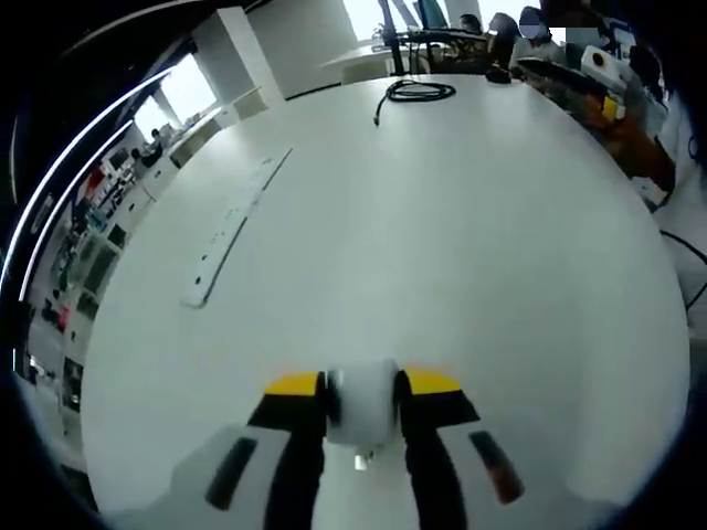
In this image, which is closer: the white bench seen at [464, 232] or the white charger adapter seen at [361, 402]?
Going with the white charger adapter.
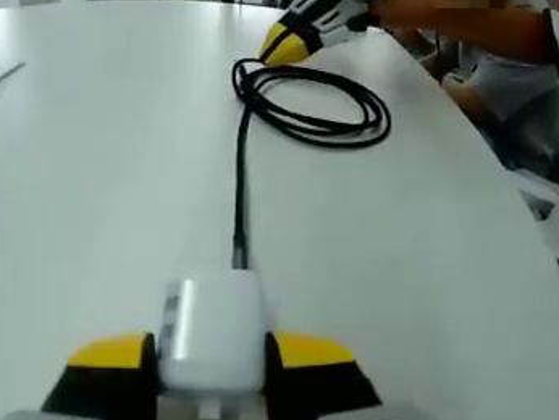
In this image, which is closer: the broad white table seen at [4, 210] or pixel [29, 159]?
Going with the broad white table seen at [4, 210].
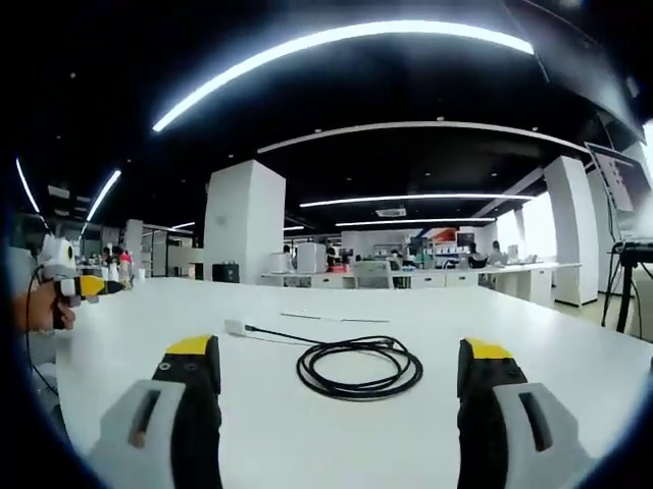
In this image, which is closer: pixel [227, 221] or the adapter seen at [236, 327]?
Going with the adapter seen at [236, 327].
